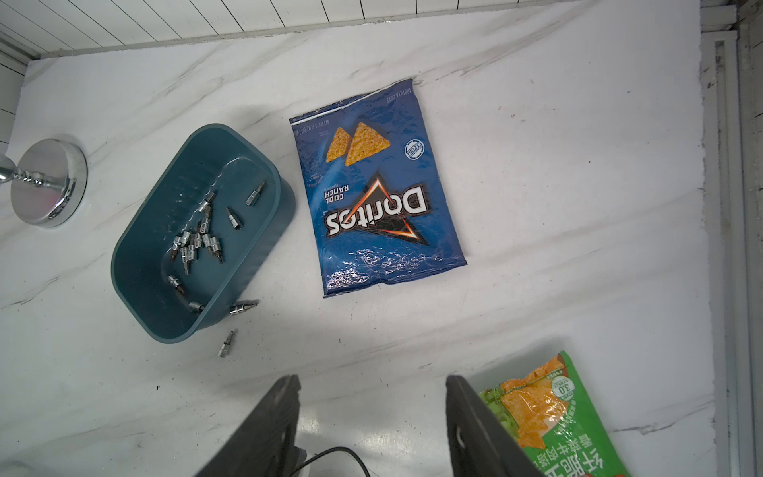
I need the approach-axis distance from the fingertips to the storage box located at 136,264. 249 millimetres
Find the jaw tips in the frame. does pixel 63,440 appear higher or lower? lower
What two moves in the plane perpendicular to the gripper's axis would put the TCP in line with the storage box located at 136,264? 329 millimetres to the left, 107 millimetres down
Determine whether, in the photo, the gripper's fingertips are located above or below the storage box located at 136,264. below
